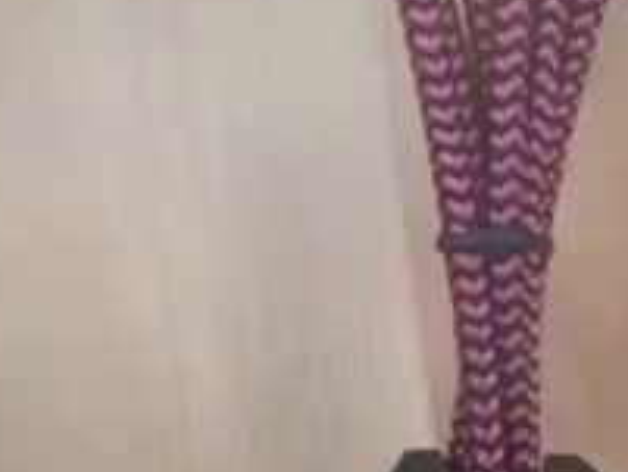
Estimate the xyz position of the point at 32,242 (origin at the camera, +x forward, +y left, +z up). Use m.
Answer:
(0.191, 0.051, -0.002)

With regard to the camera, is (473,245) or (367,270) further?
(367,270)

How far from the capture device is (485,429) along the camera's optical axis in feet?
0.31

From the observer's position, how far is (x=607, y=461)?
0.19m

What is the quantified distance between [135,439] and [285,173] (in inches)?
2.25

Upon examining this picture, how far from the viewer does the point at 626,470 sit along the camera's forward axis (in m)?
0.19

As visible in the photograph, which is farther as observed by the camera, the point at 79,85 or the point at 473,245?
the point at 79,85

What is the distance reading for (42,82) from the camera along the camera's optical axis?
0.20 meters

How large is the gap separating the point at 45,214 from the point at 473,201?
11.2 cm

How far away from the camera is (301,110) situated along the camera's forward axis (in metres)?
0.20

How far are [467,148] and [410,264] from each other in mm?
97

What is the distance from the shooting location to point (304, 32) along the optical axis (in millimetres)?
204

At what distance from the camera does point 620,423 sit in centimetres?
19.4

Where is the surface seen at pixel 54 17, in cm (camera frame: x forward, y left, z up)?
(20.0, 4.8, 4.0)

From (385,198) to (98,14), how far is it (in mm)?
64

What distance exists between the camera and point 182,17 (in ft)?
0.66

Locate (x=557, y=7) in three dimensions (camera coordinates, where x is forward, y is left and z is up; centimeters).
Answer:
(10.3, -2.5, 2.3)

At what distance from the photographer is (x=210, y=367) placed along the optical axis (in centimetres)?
18.9
